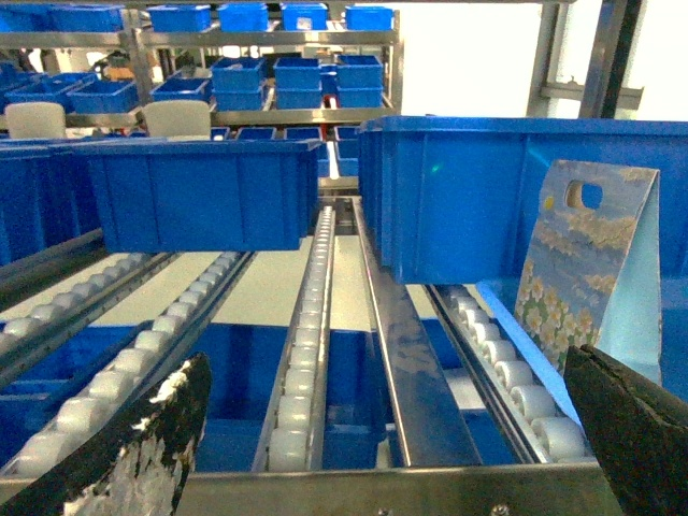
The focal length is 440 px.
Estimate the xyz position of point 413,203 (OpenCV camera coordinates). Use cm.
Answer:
(6.0, -6.5, 43.7)

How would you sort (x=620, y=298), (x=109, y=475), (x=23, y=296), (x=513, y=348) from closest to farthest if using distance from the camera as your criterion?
1. (x=109, y=475)
2. (x=620, y=298)
3. (x=513, y=348)
4. (x=23, y=296)

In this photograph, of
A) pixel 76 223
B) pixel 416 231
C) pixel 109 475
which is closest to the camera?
pixel 109 475

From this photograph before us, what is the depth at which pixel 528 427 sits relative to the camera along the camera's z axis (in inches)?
10.99

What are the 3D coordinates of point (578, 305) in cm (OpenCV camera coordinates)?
(15.6, 2.7, 29.8)

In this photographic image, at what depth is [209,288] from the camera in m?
0.562

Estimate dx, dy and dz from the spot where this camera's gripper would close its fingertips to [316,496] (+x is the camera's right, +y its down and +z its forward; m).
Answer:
(-0.027, 0.089, 0.108)

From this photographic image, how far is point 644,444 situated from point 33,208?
29.70 inches

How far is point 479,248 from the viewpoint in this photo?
0.456 m

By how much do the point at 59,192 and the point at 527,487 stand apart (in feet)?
2.440

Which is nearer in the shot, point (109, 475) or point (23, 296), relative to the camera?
point (109, 475)

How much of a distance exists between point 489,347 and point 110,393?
1.005ft

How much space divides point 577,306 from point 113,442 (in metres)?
0.302

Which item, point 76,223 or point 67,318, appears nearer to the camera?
point 67,318

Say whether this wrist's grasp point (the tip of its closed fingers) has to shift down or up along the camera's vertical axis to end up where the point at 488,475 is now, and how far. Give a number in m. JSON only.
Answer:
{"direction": "down", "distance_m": 0.080}

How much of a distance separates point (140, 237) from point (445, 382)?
57.3 cm

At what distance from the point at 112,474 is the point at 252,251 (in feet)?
2.150

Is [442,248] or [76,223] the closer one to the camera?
[442,248]

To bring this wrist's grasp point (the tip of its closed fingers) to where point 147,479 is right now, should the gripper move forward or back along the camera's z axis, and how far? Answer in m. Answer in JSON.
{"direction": "back", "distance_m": 0.026}

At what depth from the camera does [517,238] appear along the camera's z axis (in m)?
0.452

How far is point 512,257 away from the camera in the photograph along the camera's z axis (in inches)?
18.01

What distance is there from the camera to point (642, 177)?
0.254m

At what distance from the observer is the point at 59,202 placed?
669 mm

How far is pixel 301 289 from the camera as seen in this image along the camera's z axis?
0.542m

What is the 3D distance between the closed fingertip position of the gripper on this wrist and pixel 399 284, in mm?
368

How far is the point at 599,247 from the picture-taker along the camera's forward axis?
28.0 centimetres

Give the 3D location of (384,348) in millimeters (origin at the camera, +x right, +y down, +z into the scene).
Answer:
(24, 65, 345)
